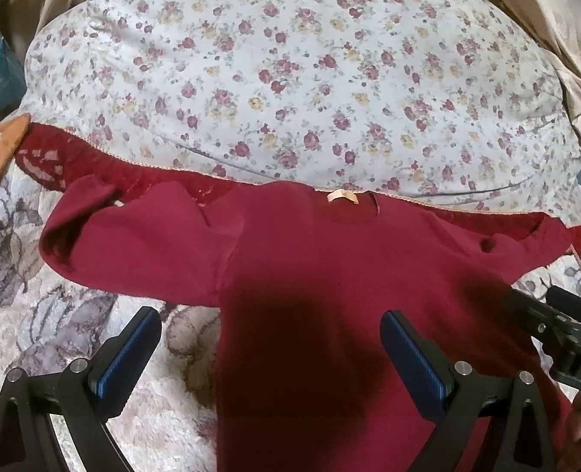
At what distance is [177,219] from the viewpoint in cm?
23.2

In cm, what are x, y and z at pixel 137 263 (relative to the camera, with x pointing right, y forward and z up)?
(-14.2, 21.8, -2.6)

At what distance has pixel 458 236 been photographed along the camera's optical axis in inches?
13.24

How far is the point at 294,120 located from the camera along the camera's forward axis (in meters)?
0.385

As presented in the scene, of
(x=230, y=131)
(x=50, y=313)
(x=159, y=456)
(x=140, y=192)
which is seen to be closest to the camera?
(x=159, y=456)

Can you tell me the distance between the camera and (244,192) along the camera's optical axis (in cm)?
33.2

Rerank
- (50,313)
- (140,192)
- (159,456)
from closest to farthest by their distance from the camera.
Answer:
(159,456)
(50,313)
(140,192)

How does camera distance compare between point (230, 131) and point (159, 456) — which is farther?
point (230, 131)

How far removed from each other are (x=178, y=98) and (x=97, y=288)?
1.074 feet

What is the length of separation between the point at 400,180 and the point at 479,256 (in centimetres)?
18.9

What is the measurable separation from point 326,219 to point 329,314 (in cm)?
15.4

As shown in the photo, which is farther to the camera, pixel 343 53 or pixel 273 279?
pixel 343 53

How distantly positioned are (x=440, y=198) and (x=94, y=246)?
537 millimetres

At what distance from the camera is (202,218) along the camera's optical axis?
0.241m

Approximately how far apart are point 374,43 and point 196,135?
34.7 cm

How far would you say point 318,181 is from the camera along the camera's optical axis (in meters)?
0.422

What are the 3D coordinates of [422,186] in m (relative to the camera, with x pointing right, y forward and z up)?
(0.235, 0.423, 0.087)

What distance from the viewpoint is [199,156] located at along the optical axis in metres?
0.401

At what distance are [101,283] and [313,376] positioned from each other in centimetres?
19.7

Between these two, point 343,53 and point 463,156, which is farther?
point 463,156

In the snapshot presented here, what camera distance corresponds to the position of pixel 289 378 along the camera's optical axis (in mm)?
153

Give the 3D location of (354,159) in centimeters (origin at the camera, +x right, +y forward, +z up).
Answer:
(10.4, 40.5, 12.2)

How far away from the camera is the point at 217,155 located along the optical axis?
0.397m
